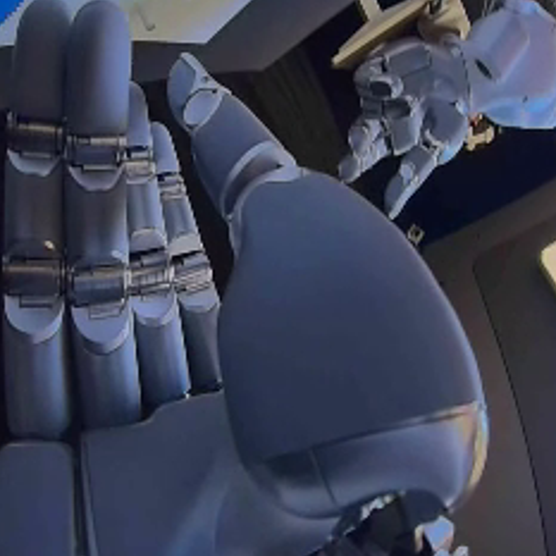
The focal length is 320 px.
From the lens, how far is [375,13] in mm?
1319

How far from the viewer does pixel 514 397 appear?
1464mm

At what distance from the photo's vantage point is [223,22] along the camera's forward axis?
323 mm

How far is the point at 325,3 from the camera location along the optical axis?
49.1 cm

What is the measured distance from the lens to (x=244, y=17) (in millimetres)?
356

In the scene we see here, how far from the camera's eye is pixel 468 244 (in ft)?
8.344

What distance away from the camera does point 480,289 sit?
213.1 cm

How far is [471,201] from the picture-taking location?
266.5cm
